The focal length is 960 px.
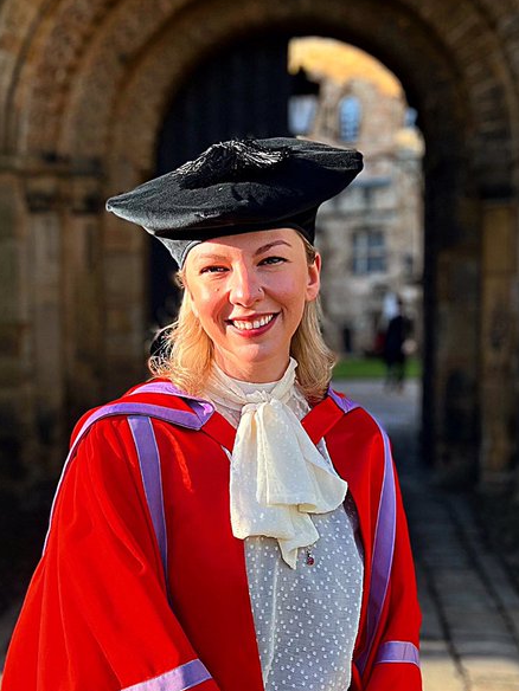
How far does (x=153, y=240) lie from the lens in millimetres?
7623

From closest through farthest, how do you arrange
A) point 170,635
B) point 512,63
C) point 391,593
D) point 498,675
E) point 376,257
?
point 170,635 → point 391,593 → point 498,675 → point 512,63 → point 376,257

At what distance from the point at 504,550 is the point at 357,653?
4.63 meters

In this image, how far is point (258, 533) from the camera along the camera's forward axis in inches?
51.4

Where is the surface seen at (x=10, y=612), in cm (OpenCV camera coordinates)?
(-126, 135, 475)

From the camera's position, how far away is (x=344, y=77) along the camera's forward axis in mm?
33027

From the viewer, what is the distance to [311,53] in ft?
128

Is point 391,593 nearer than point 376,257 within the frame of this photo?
Yes

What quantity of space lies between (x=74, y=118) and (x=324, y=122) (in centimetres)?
2521

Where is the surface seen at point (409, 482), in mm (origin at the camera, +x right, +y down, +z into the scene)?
(1162, 1067, 7445)

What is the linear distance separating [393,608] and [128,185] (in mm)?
6225

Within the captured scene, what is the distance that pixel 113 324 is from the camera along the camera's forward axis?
737cm

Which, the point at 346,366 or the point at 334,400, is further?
the point at 346,366

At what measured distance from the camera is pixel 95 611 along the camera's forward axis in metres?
1.24

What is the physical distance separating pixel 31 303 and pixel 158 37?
7.44 ft

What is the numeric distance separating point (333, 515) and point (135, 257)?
607 centimetres

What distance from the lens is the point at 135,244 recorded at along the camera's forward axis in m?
7.36

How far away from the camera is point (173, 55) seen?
24.2 ft

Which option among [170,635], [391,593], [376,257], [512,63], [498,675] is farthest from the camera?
[376,257]

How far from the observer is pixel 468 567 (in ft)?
18.0

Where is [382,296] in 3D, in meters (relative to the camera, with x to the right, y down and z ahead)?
(3.71, -1.48, 29.26)

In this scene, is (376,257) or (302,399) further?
(376,257)

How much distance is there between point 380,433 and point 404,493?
5640 mm
